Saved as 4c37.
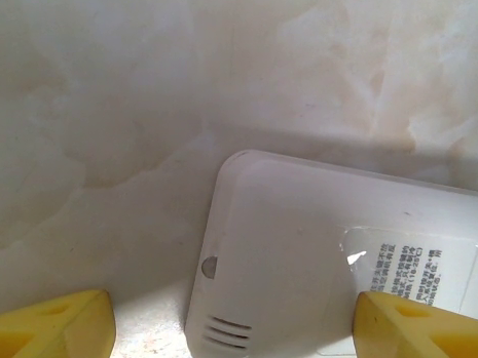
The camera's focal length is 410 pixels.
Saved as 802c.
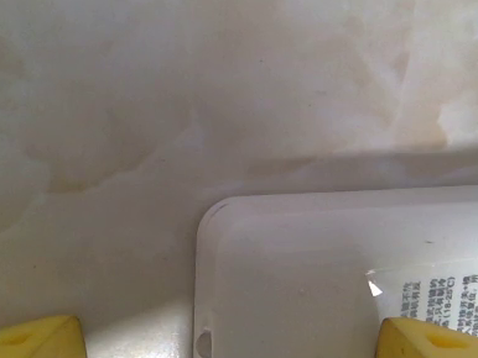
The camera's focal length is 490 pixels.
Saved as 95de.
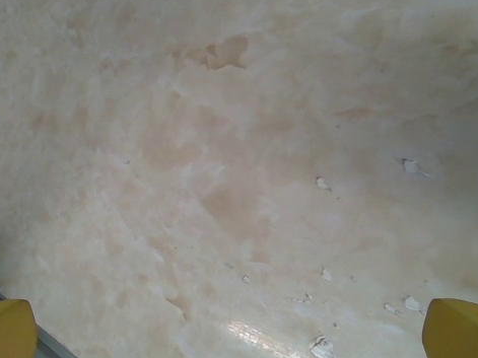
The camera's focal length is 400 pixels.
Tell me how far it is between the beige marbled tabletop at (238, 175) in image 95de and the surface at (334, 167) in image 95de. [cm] 7.0 centimeters
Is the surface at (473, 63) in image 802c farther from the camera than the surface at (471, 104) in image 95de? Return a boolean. False
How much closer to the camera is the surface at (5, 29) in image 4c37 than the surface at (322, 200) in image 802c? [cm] 2.1 centimeters
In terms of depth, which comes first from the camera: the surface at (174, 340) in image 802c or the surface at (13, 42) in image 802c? The surface at (13, 42) in image 802c
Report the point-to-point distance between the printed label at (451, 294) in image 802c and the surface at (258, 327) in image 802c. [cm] 4.1 centimeters
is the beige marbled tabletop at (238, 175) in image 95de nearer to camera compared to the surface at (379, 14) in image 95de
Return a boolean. False
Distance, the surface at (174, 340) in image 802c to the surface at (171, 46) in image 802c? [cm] 5.9 centimeters
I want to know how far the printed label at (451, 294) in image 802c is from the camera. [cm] 10.0 centimeters
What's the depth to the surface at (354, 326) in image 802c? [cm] 9.3 centimeters
